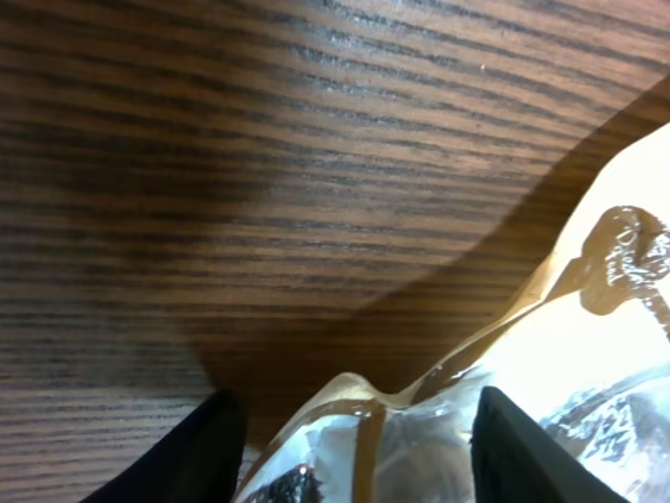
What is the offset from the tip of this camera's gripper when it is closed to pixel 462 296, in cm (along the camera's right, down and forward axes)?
(2.5, -2.4, 0.4)

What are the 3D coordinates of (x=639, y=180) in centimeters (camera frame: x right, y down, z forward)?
(6.0, -1.4, 8.6)

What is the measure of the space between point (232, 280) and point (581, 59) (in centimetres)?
7.6

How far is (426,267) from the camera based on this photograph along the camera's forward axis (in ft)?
0.31

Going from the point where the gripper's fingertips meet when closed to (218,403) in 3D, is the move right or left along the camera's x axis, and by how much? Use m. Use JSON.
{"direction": "left", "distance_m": 0.024}

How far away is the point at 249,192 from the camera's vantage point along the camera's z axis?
8.0cm

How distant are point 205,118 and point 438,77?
4.0 cm

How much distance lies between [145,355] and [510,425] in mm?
68

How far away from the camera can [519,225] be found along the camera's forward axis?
0.09 meters

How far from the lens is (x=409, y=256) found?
9.2 centimetres

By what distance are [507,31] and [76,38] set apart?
0.222 feet

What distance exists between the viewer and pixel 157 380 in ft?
0.30

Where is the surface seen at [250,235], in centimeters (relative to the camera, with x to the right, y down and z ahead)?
(-1.5, -0.3, 8.3)

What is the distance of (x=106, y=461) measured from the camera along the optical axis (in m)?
0.10

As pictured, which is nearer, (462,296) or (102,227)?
(102,227)

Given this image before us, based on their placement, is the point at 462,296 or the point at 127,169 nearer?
the point at 127,169

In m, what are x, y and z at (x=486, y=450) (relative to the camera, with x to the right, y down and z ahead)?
(0.024, 0.032, 0.071)

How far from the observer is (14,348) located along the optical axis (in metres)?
0.08

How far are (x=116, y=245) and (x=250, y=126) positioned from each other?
31mm

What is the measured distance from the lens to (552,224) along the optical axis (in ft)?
0.31

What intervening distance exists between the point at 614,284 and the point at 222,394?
0.271ft

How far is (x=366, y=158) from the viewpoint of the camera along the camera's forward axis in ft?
0.27

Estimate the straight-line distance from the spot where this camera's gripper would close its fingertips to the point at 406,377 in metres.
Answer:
0.02
